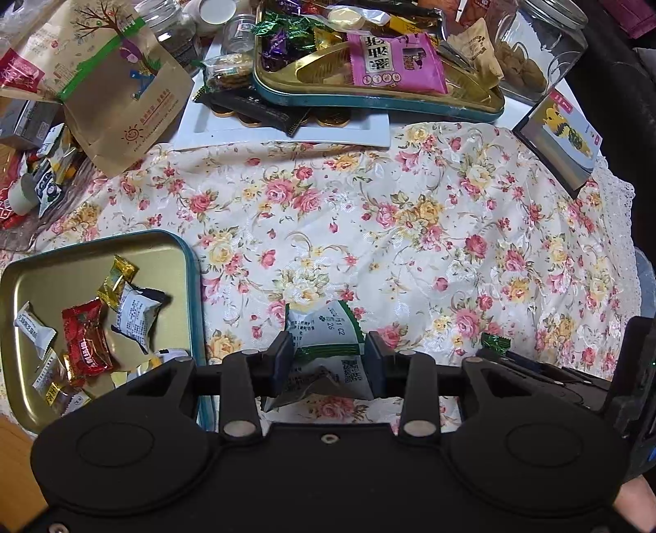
Operator: What's the depth of the spot at (552, 103) in this frame? Answer in cm. Tell me briefly.
Robot: I'd estimate 29.6 centimetres.
Operator: quick q: the spot at (196, 383) farther from cam than the spot at (381, 288)? Write 1 for yes and 0 for no.
Robot: 0
Operator: Which would the camera see as farther away: the spot at (232, 341) or the spot at (318, 359)? Tell me briefly.
Robot: the spot at (232, 341)
Operator: What distance separates the spot at (512, 289) from the camera? Answer in cm. Tell me briefly.
Robot: Around 26.6 centimetres.
Operator: Length of the straight line joining the spot at (224, 146) and the spot at (381, 288)? Answer in cm. Tell me briefly.
Robot: About 19.2 centimetres, straight-line.
